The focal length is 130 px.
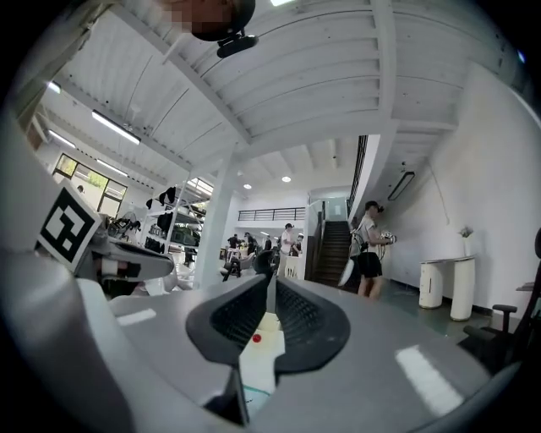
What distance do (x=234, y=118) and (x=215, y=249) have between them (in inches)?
74.58

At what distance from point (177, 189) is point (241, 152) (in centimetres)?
115.8

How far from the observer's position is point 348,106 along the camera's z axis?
1.182 meters

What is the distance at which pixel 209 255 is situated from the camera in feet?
5.103

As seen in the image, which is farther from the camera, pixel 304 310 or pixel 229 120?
pixel 229 120

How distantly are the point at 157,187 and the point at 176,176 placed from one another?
1217 mm

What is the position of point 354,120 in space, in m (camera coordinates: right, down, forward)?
(1.009, -1.142, 1.221)

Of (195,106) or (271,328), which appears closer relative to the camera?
(271,328)

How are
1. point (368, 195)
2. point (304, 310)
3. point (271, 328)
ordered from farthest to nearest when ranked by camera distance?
1. point (368, 195)
2. point (271, 328)
3. point (304, 310)

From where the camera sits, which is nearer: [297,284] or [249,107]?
[297,284]

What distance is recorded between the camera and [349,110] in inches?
48.46

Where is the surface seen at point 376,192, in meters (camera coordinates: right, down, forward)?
(2.707, -0.520, 2.793)

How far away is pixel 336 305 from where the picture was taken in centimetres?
5.7

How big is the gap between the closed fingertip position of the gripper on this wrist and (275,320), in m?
0.453

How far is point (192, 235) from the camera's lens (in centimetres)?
160.6

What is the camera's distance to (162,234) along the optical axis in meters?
1.711

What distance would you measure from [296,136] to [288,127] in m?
0.245

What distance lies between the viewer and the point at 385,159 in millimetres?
1589

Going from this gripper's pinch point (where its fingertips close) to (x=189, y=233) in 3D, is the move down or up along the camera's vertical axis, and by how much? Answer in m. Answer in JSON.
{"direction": "down", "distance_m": 0.250}

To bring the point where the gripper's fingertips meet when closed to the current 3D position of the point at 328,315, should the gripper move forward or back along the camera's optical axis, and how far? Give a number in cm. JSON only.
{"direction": "back", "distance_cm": 5.3}

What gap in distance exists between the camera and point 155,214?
1782mm

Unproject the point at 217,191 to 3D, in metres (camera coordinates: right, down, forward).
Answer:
(-0.839, -0.310, 1.809)

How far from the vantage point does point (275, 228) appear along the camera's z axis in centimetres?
506.9

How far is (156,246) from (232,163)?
1725mm

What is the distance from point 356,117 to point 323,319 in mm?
1977

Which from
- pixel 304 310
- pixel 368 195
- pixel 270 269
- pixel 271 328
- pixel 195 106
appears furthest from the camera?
pixel 368 195

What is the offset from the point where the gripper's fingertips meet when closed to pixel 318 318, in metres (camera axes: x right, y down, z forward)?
(0.033, 0.008, -0.048)
